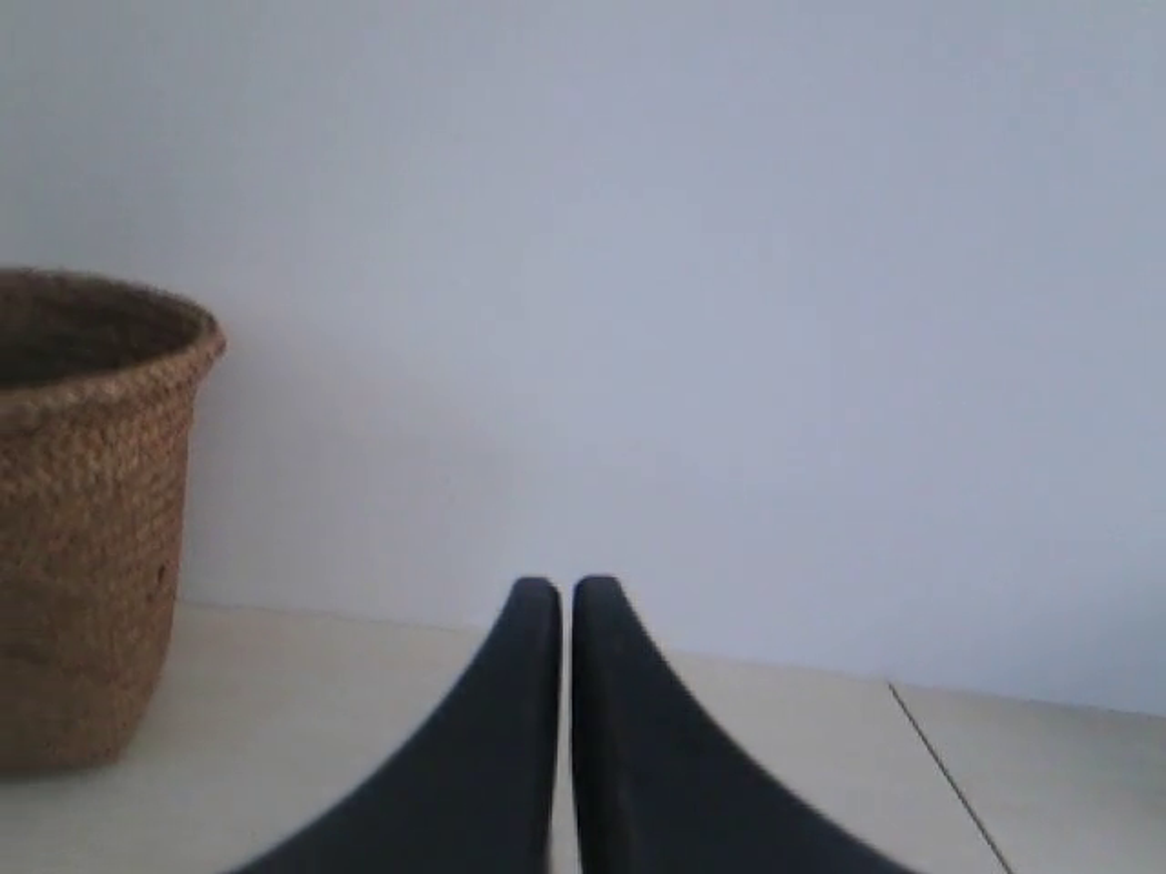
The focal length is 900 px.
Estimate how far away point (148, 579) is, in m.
0.517
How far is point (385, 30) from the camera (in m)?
0.551
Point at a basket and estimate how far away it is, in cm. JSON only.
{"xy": [82, 519], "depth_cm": 46.3}
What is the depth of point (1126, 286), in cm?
61.9
